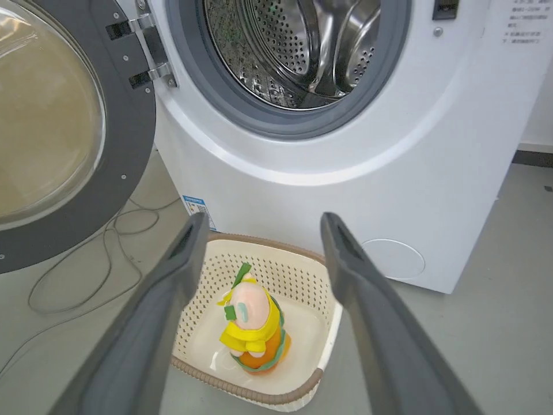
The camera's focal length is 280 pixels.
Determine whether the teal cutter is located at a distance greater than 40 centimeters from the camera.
I can't see the teal cutter here.
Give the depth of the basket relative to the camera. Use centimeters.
Estimated at 50.7 centimeters.
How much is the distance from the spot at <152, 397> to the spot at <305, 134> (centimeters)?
About 42.6 centimeters apart.
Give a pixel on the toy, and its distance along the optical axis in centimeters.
<251, 323>, 42.3 centimeters
